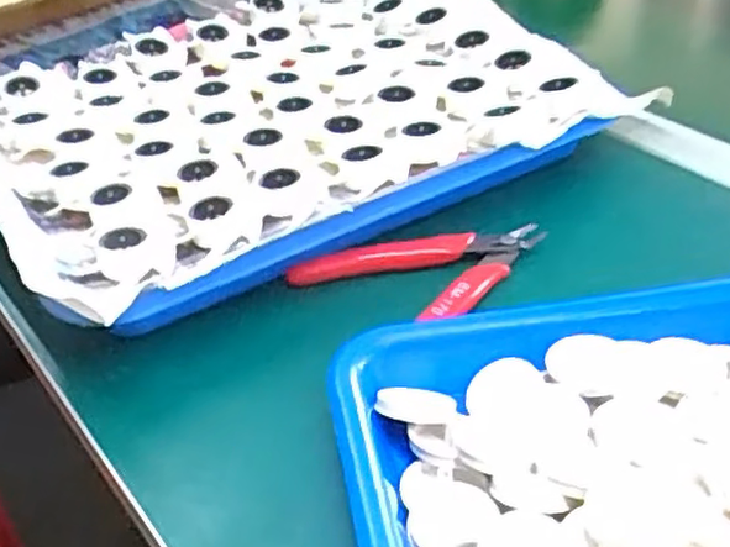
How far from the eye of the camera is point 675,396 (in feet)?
1.075

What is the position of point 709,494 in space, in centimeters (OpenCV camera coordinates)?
(10.9, 7.0, 27.0)

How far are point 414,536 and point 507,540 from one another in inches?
1.22

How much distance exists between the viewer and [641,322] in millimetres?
352

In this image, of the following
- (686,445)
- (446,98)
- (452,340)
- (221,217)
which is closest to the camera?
(686,445)

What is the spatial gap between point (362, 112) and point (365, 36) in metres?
0.106

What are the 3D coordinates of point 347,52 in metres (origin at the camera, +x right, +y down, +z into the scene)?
(-0.011, -0.144, 0.539)

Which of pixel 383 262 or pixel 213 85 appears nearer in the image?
pixel 383 262

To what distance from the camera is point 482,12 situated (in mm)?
553

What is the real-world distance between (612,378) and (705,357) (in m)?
0.046

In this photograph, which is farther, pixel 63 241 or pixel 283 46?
pixel 283 46

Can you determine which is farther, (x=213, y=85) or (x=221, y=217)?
(x=213, y=85)

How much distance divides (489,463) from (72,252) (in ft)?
0.706

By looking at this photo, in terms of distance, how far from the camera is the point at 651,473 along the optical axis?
285 millimetres

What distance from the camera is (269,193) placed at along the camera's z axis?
404 millimetres

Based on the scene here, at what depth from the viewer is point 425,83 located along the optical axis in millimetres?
494

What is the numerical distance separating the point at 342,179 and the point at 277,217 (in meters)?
0.041

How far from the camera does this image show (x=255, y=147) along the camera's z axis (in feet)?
1.438

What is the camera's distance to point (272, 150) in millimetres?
439

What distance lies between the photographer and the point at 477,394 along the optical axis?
32.8 centimetres

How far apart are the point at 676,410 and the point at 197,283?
196 mm

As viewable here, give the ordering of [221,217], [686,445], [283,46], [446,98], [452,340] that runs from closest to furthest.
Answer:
[686,445] → [452,340] → [221,217] → [446,98] → [283,46]

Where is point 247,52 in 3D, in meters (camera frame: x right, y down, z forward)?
(-0.076, -0.144, 0.535)
